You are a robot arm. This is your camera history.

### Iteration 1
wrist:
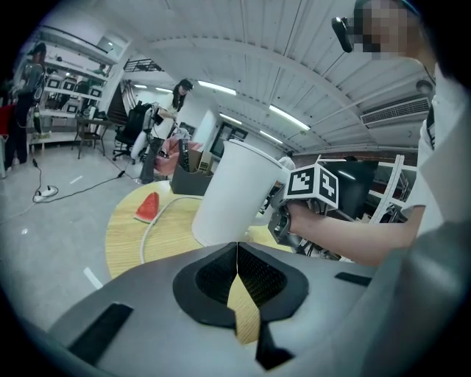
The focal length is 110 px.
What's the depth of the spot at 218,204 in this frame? 0.7 feet

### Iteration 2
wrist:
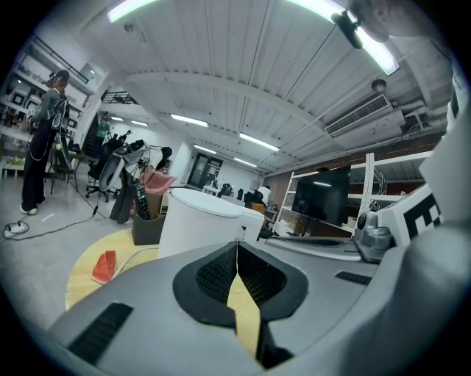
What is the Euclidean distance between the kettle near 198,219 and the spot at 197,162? 18.1 feet
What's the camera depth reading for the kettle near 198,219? 0.5 feet
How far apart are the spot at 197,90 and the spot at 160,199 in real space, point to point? 9.9 feet
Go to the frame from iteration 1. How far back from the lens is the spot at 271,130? 16.1 feet
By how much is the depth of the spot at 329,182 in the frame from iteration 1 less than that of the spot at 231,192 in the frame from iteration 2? 16.8 feet
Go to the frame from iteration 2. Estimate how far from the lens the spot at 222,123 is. 11.1 feet
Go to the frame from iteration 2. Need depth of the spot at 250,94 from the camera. 5.4 feet
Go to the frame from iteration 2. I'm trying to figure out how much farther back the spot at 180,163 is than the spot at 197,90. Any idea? 8.8 feet
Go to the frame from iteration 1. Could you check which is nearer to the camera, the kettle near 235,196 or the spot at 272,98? the kettle near 235,196
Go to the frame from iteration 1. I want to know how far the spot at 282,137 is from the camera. 16.3 feet
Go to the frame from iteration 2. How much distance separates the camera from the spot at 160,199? 1.2 feet
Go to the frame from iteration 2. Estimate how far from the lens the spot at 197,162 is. 17.0 feet
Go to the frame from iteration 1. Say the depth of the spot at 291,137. 14.9 feet
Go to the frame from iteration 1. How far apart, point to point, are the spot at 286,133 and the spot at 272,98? 7.3 feet
